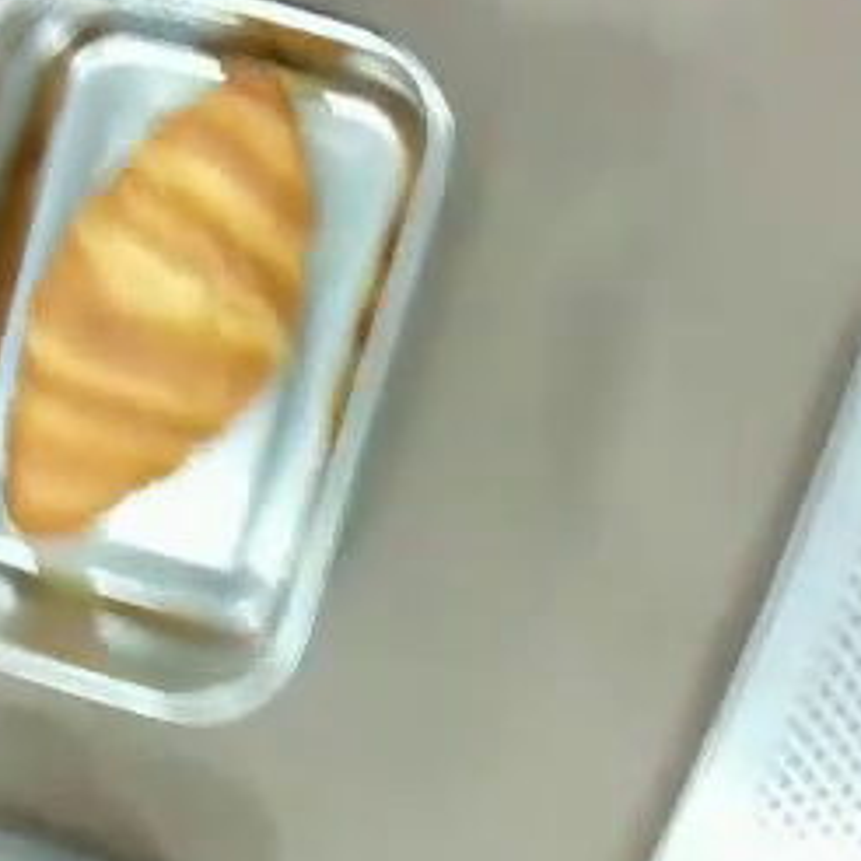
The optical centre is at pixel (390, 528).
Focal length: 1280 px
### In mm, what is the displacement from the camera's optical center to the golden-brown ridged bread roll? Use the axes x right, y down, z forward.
(-57, -58, 318)

